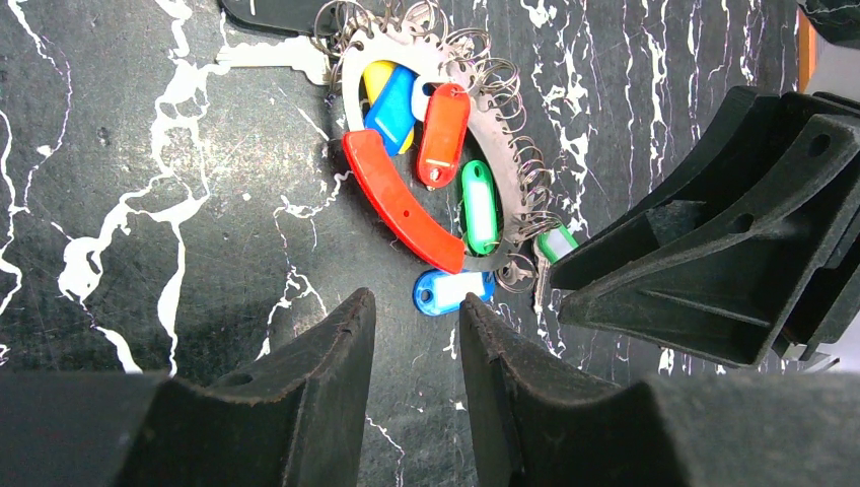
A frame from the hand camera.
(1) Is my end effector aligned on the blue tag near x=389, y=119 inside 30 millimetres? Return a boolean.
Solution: true
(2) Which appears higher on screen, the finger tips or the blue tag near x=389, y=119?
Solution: the blue tag near x=389, y=119
